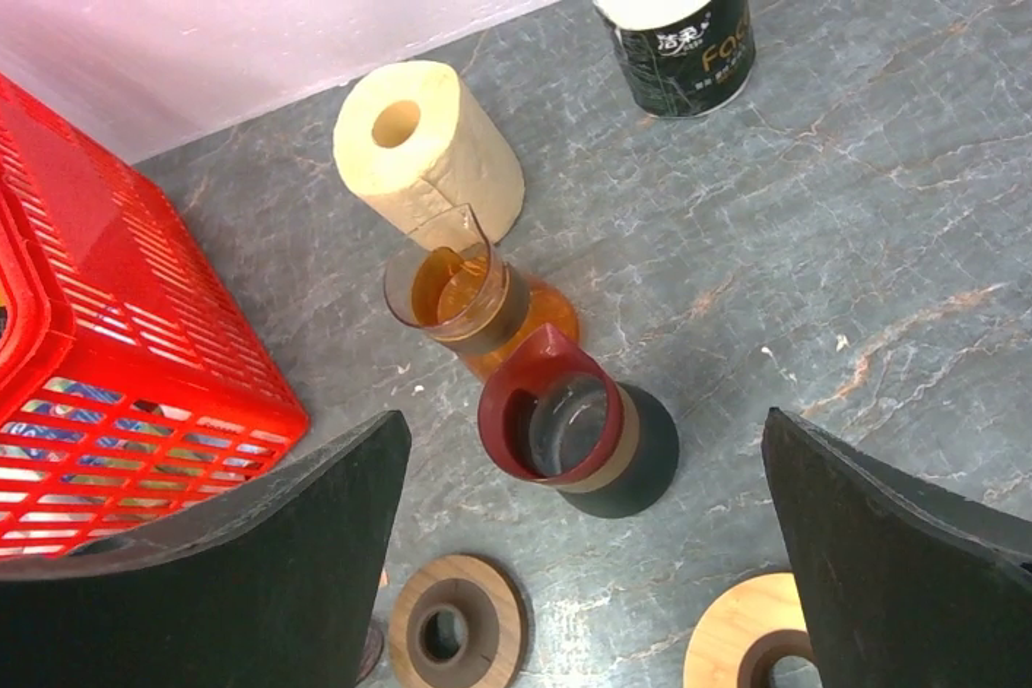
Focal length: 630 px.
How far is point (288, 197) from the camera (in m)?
0.62
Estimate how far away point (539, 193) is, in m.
0.52
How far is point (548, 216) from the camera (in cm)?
51.2
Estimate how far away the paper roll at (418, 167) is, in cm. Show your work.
Real span ≈ 10.7 cm
Edge pixels: (368, 204), (488, 117)
Span in the image = √((488 − 368)² + (204 − 117)²) = 148 px
Depth = focal length × real span ÷ span in the image = 630 × 10.7 ÷ 148 = 45.5 cm
